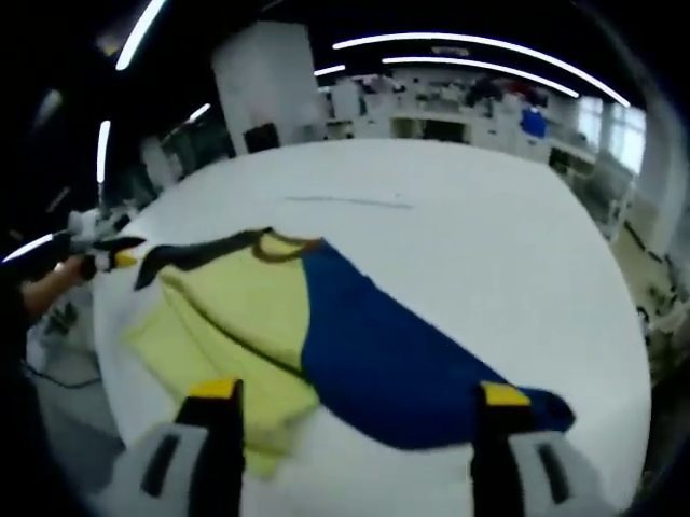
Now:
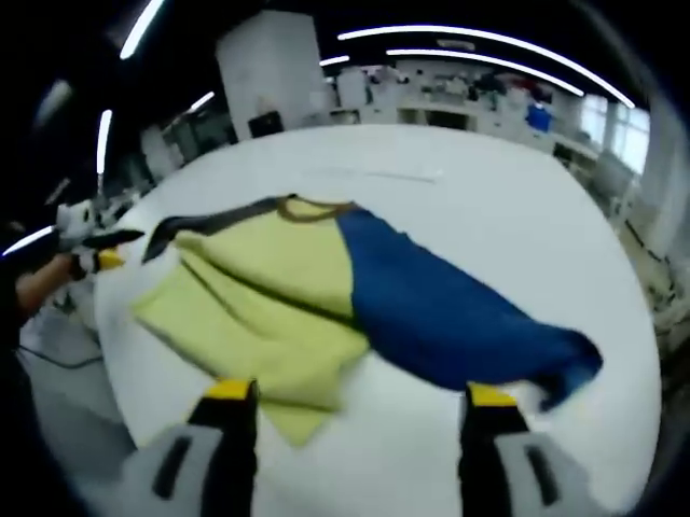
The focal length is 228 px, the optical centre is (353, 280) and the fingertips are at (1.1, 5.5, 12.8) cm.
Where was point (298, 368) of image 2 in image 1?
[256, 416]
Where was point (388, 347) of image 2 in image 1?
[336, 403]
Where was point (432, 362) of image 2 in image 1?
[378, 420]
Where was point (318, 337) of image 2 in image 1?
[274, 388]
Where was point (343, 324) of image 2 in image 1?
[297, 377]
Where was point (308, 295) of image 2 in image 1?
[266, 345]
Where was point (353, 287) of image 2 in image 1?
[306, 339]
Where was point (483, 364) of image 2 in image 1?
[429, 425]
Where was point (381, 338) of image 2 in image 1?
[328, 394]
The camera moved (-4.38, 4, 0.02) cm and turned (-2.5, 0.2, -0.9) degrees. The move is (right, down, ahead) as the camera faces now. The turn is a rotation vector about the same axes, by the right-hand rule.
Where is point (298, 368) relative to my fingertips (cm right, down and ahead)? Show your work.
Same point in image 1: (256, 416)
Lens distortion: too large to triangulate
Estimated depth ≈ 16.4 cm
Right of the camera ≈ -4.3 cm
Down from the camera ≈ 6.9 cm
Offset = (right, down, depth) - fingertips = (-4.3, 6.9, 16.4) - (1.1, 5.5, 12.8) = (-5.4, 1.4, 3.6) cm
Would the fingertips close on that exact spot? no
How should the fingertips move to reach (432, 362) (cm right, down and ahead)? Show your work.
Same point in image 1: (378, 420)
Lens distortion: too large to triangulate
Estimated depth ≈ 14.9 cm
Right of the camera ≈ 5.7 cm
Down from the camera ≈ 5.9 cm
Offset = (right, down, depth) - fingertips = (5.7, 5.9, 14.9) - (1.1, 5.5, 12.8) = (4.6, 0.4, 2.1) cm
Would the fingertips close on that exact spot? no
